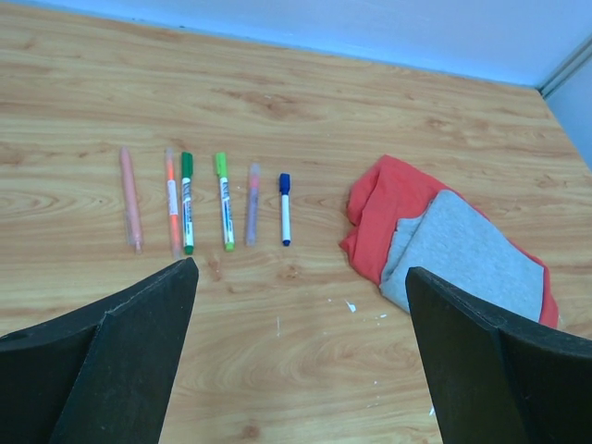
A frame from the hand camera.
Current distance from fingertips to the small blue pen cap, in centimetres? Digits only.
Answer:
34.5
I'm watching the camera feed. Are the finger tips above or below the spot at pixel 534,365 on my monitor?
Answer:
above
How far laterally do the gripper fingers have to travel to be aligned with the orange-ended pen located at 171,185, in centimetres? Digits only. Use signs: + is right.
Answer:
-16.1
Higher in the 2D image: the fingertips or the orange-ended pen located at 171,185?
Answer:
the orange-ended pen located at 171,185
